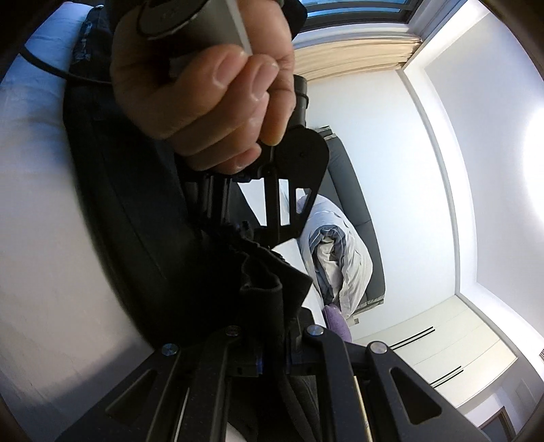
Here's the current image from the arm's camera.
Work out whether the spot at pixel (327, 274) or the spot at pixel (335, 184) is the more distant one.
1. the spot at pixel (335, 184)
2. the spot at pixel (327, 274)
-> 1
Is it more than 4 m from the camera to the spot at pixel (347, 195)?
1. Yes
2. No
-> 2
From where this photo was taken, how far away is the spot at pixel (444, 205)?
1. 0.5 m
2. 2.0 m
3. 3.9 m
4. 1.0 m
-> 2
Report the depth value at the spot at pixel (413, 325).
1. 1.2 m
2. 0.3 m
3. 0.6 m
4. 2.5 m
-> 4
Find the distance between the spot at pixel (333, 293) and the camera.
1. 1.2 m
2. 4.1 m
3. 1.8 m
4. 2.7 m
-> 1
